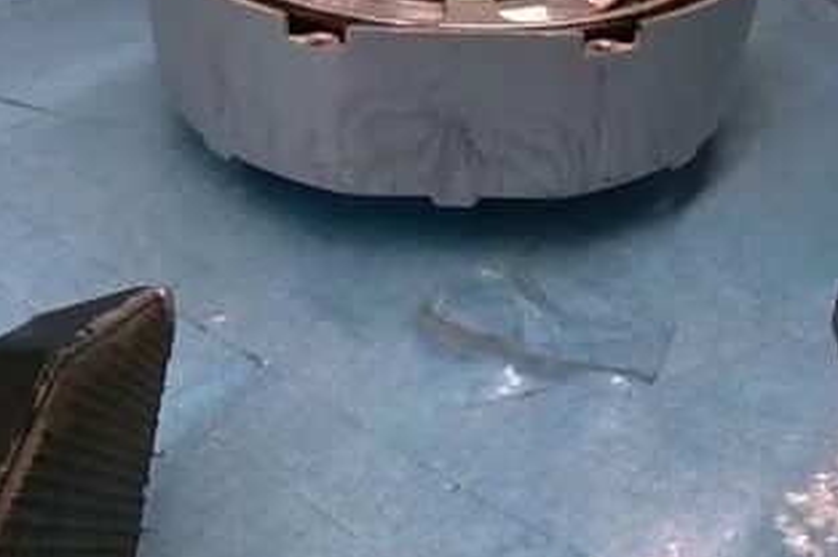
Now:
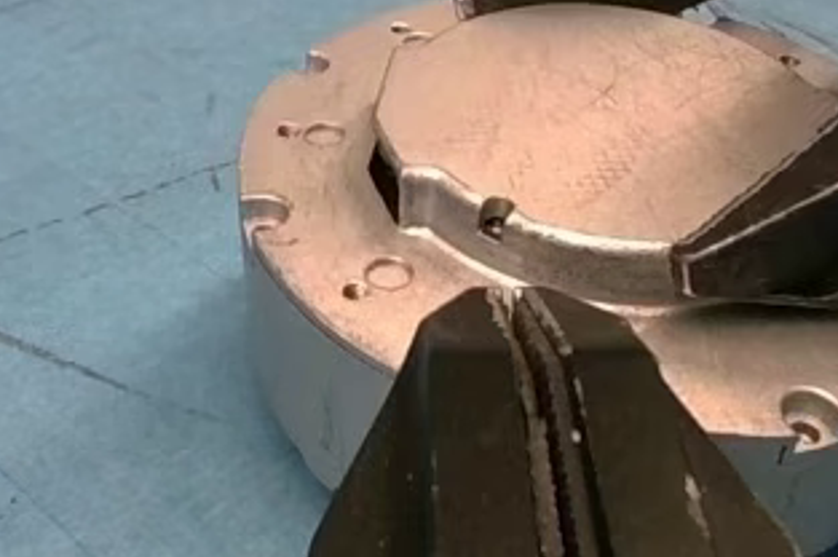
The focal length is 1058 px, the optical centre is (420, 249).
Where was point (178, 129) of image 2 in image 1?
out of view
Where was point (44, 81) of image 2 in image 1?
out of view
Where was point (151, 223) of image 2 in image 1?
[68, 9]
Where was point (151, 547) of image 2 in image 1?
[63, 203]
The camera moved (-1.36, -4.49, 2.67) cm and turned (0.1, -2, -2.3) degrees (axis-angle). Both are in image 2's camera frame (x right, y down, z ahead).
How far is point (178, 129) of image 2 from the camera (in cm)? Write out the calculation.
Same point in image 1: out of view, so can't triangulate
Depth ≈ 20.4 cm
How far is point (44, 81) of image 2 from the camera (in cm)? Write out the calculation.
Same point in image 1: out of view, so can't triangulate
Depth ≈ 21.7 cm
